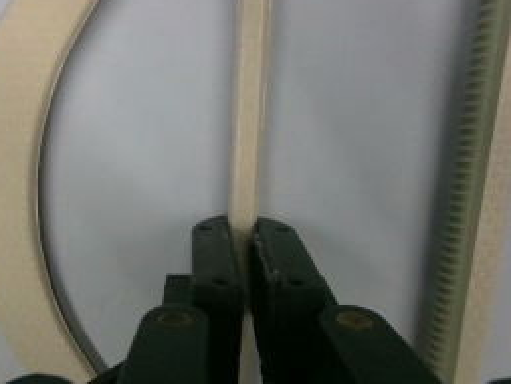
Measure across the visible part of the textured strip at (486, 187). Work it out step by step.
Real span ≈ 1.2 cm
Edge pixels: (451, 182), (508, 191)
Span in the image = √((508 - 451)² + (191 - 182)²) = 58 px
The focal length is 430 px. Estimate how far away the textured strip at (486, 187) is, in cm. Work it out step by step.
Distance = focal length × real span / span in the image = 430 × 1.2 / 58 = 8.9 cm
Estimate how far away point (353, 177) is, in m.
0.10
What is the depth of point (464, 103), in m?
0.10
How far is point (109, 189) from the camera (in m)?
0.10
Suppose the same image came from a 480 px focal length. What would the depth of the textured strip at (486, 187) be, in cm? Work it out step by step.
Distance = focal length × real span / span in the image = 480 × 1.2 / 58 = 9.9 cm
